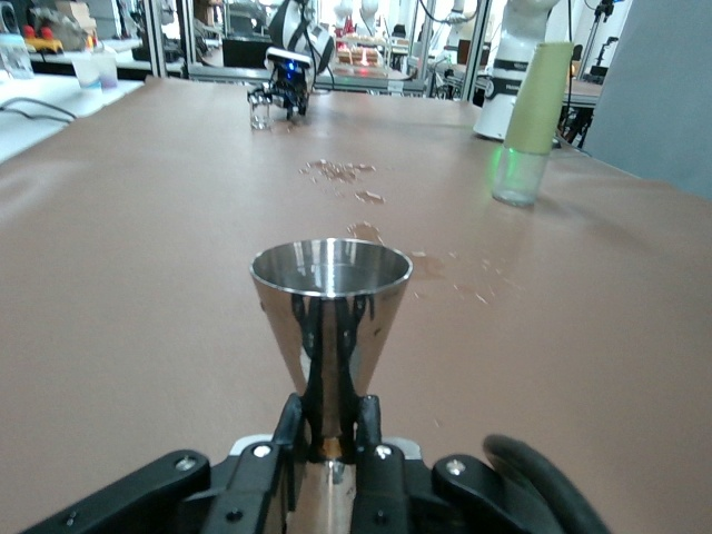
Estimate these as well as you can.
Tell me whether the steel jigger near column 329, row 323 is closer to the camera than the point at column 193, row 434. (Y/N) Y.
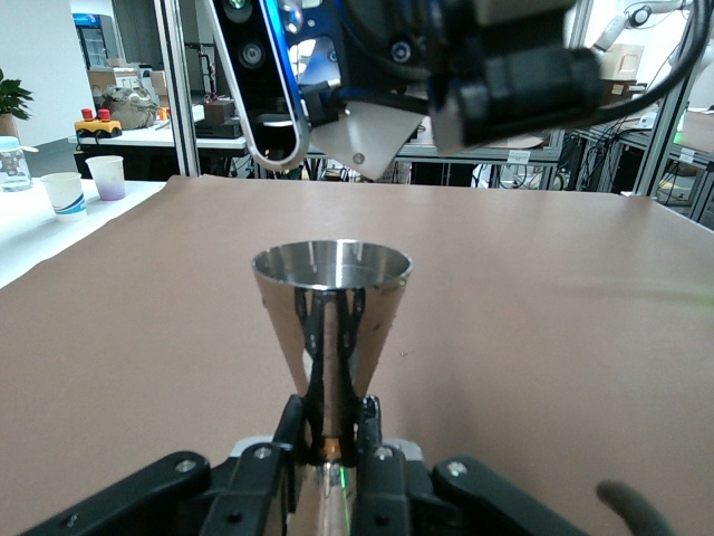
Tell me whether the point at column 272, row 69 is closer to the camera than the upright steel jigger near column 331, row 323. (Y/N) N.
